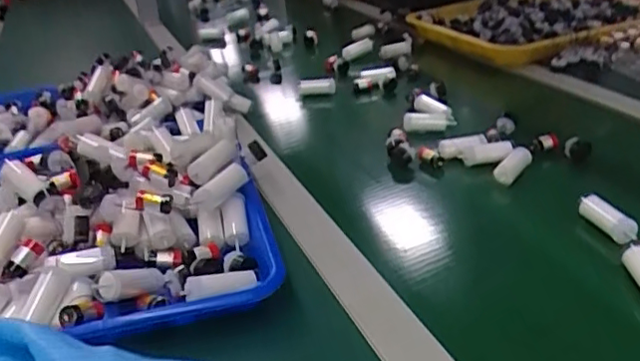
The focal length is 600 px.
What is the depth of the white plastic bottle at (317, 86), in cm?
86.4
